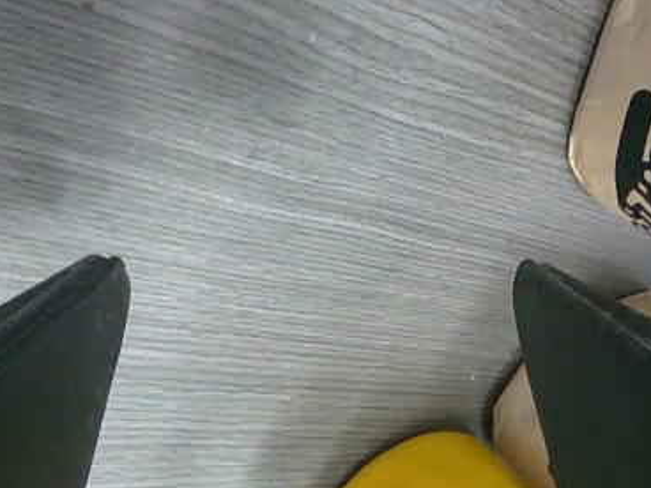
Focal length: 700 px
The spot at (450, 451) or the spot at (184, 310): which one is nearer the camera?
Answer:
The spot at (184, 310)
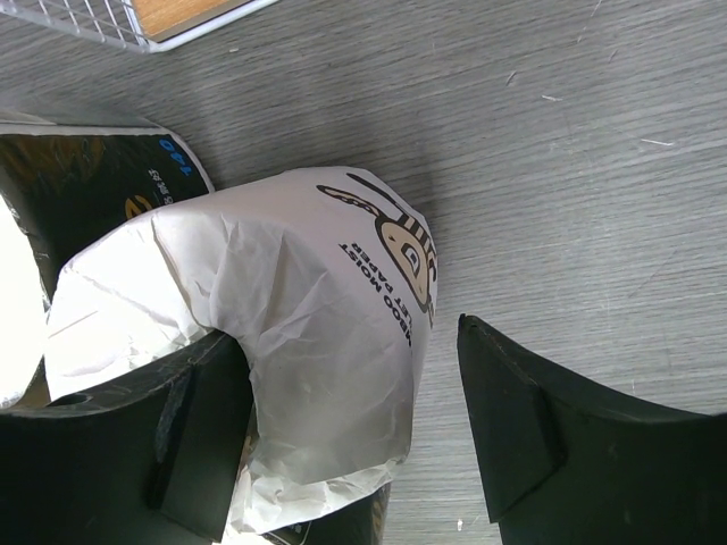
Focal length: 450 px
The spot at (470, 72) or the spot at (389, 327): which one is nearer the camera?
Answer:
The spot at (389, 327)
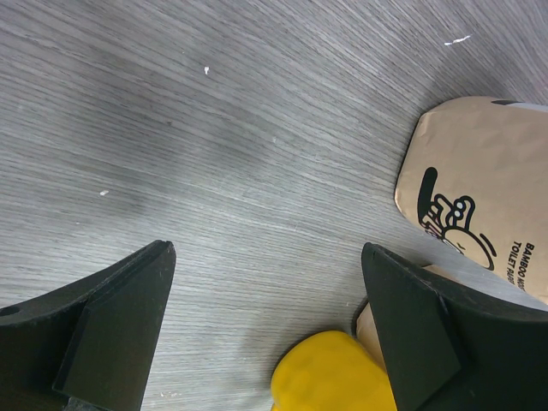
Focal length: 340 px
The spot at (157, 397) or the spot at (519, 142): which one is nearer the camera?
Answer:
The spot at (519, 142)
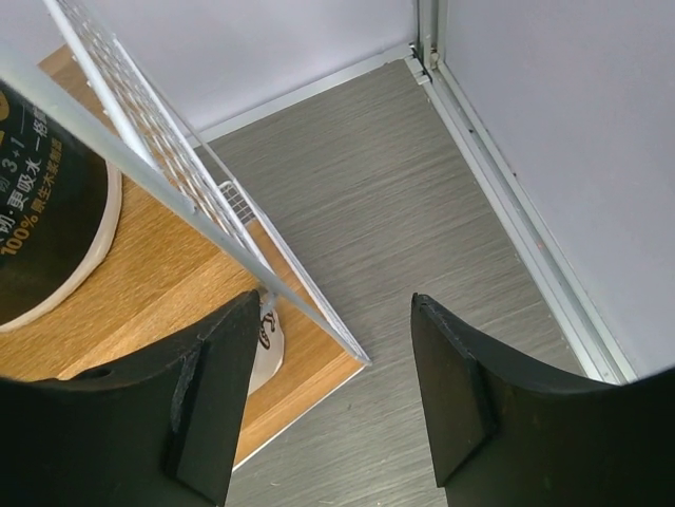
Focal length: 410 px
The spot at (381, 254) or the spot at (550, 125): which one is nearer the camera?
Answer:
The spot at (550, 125)
